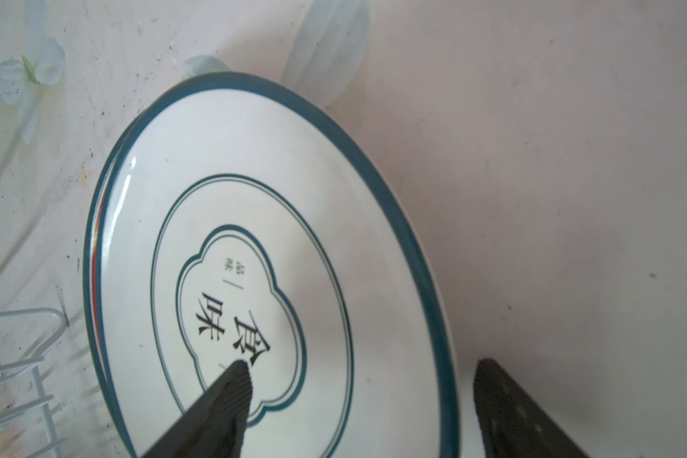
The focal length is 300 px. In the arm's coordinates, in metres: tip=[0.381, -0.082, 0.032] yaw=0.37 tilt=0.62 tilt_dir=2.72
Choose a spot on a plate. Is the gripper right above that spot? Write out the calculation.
Plate: at (253, 253)
Going straight down, the gripper lands at: (366, 368)
Offset right in the picture ~ -0.048 m
Offset up in the picture ~ 0.032 m
Picture right, in the arm's axes = (cos(yaw), sin(yaw)) = (cos(0.37), sin(0.37)) = (0.932, 0.362)
Picture up, in the arm's axes = (-sin(yaw), cos(yaw)) = (-0.362, 0.932)
Move = offset right * picture right + offset up * picture up = -0.048 * (0.932, 0.362) + 0.032 * (-0.362, 0.932) = (-0.056, 0.012) m
Target = tip + move = (0.381, -0.082) + (-0.056, 0.012) = (0.325, -0.070) m
Length of the move = sqrt((-0.056)**2 + 0.012**2) = 0.057 m
Lined up (within 0.02 m)? 0.057 >= 0.02, so no
